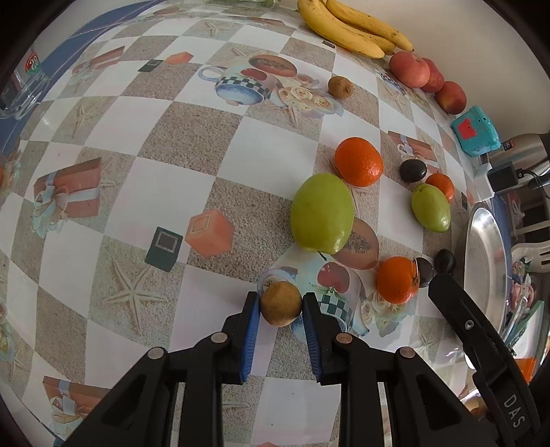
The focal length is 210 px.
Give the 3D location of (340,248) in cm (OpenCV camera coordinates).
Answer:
(3.7, 0.3, 12.1)

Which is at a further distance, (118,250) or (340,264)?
(340,264)

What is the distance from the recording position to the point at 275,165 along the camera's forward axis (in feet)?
0.485

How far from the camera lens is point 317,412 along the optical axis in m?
0.125

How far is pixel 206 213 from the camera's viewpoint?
0.424 ft

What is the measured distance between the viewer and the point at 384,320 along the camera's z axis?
0.153 m

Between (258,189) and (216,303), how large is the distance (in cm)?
8.0

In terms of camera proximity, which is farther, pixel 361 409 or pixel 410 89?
pixel 410 89

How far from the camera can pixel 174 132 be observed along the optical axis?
0.430 ft

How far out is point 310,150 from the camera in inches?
6.24

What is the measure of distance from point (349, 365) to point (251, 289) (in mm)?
80

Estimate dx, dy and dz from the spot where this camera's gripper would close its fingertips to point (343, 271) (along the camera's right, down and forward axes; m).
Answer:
(0.048, -0.013, 0.018)

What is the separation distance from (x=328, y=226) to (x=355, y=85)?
0.208 m

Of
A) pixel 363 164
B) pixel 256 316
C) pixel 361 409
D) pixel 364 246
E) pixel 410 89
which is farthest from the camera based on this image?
pixel 410 89

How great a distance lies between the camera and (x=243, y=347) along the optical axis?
0.073 meters

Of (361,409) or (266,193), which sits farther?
(266,193)

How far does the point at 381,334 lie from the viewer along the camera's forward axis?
15.0 centimetres

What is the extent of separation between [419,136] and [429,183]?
0.305 feet

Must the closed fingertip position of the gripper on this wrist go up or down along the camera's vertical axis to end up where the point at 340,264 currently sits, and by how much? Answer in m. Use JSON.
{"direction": "up", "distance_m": 0.019}

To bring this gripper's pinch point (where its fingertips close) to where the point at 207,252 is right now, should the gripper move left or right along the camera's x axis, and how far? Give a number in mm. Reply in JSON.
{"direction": "left", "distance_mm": 44}

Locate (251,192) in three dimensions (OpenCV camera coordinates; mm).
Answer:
(-19, -34, 140)

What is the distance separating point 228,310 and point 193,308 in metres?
0.022

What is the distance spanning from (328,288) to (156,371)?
118 mm

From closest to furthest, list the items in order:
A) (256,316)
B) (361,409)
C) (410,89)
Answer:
(361,409) → (256,316) → (410,89)

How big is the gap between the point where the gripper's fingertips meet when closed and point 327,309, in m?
0.038

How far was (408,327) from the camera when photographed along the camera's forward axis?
0.159 meters

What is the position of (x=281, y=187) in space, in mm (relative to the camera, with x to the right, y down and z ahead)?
(2, -39, 146)
